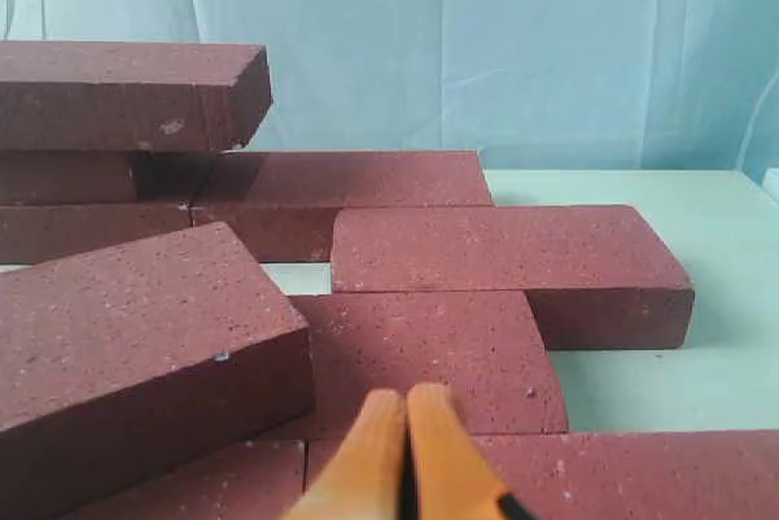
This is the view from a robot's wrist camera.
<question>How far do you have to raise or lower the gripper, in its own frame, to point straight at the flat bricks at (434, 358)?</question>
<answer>down: 3.7in</answer>
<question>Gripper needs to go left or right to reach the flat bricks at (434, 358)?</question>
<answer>right</answer>
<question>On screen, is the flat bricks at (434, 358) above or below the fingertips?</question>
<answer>above</answer>
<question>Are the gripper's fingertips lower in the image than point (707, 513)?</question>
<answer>no</answer>
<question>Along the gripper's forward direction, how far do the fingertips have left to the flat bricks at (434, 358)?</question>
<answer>8.0in</answer>
